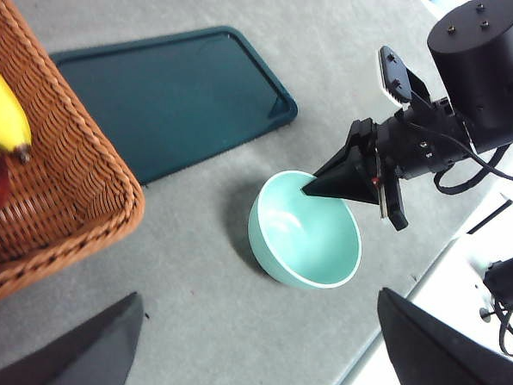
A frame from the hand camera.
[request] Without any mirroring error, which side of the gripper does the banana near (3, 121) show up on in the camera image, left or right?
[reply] left
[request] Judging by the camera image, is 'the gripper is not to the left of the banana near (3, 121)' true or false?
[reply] true
